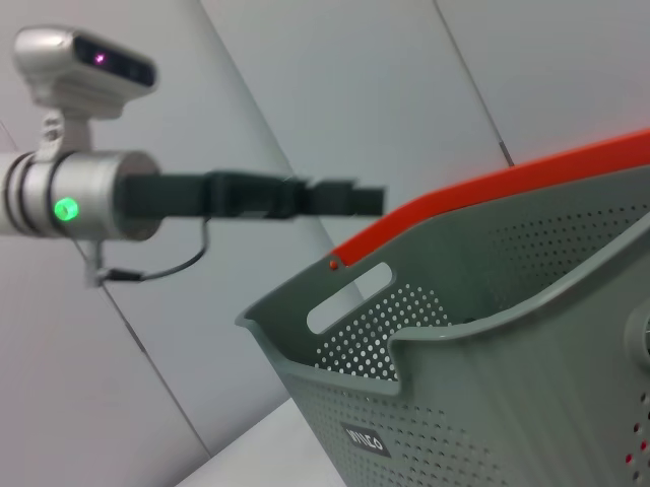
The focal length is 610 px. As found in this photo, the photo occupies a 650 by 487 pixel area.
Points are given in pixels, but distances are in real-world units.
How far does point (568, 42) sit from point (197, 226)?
0.538m

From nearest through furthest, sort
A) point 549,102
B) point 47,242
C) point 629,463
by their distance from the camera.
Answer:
point 629,463 < point 549,102 < point 47,242

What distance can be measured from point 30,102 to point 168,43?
18.7cm

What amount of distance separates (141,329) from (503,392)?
0.628 metres

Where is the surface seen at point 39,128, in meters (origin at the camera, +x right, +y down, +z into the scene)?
(-0.359, -0.145, 0.762)

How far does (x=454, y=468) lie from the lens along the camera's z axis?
1.123 ft

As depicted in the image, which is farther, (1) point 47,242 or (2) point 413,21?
(1) point 47,242

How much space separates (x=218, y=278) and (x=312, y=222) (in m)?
0.159

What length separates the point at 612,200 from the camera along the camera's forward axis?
481mm

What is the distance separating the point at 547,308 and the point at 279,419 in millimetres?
617

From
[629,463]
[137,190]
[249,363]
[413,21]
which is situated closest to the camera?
[629,463]

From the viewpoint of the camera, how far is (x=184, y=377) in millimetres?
837

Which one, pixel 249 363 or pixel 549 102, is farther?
pixel 249 363

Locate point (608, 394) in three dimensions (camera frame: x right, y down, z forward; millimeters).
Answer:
(127, 68, 285)

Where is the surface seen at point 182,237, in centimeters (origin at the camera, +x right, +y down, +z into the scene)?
(-20.2, -1.1, 83.4)

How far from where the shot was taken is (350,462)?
48.9 cm

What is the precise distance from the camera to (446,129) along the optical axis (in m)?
0.606

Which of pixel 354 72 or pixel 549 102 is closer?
pixel 549 102

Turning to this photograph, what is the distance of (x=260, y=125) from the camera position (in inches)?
34.29

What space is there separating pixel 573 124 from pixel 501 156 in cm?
8.5

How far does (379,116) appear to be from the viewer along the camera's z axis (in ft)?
2.212

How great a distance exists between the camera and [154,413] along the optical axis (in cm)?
82.0

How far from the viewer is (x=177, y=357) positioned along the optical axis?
32.81 inches
